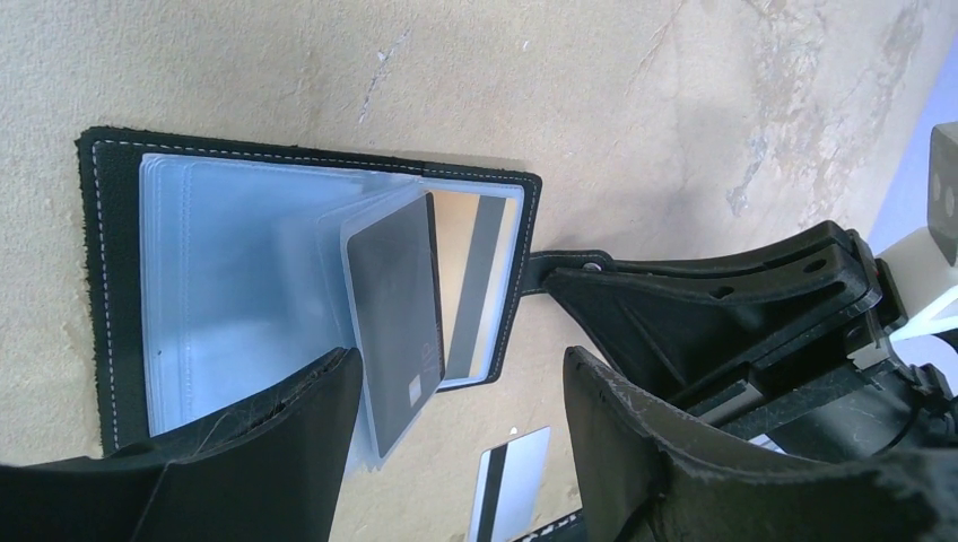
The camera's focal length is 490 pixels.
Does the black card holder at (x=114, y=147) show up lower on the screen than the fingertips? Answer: no
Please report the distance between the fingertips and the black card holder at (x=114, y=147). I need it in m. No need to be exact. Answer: 0.11
